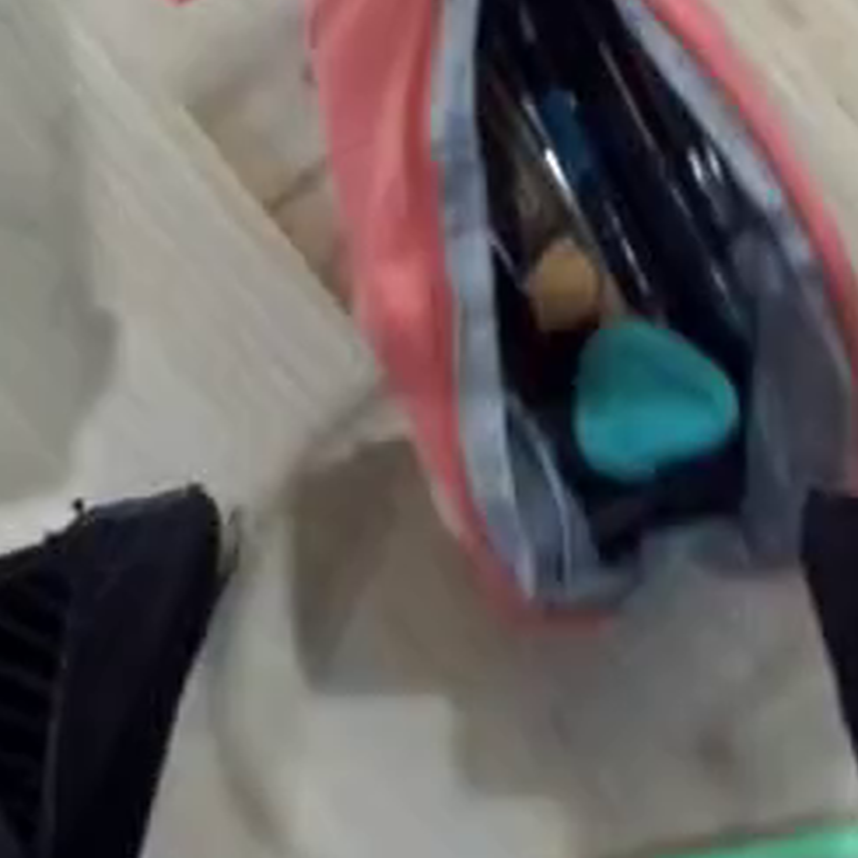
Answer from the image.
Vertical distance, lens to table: 14.0in
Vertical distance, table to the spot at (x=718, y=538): 1.7in
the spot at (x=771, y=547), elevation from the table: 2.1in
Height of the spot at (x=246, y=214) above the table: 0.0in
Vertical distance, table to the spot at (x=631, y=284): 1.2in
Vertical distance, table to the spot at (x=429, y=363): 3.2in
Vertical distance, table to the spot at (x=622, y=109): 1.6in
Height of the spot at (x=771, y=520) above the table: 2.0in
